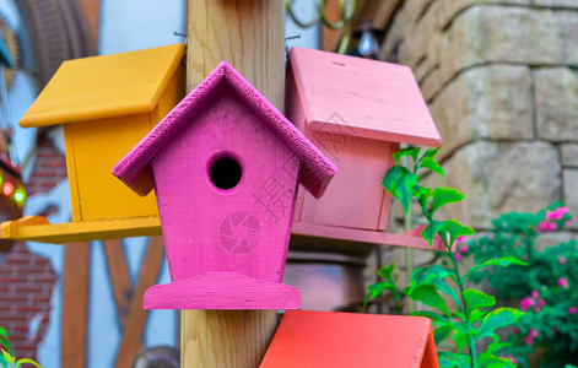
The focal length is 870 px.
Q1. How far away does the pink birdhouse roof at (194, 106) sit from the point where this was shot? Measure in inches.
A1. 30.8 inches

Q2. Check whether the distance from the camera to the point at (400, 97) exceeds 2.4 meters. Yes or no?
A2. no

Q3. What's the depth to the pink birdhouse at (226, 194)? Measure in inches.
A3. 31.1 inches

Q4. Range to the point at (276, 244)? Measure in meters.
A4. 0.788 meters

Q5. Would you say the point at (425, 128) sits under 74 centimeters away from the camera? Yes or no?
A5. no

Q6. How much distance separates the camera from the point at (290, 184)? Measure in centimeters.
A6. 79.8 centimeters

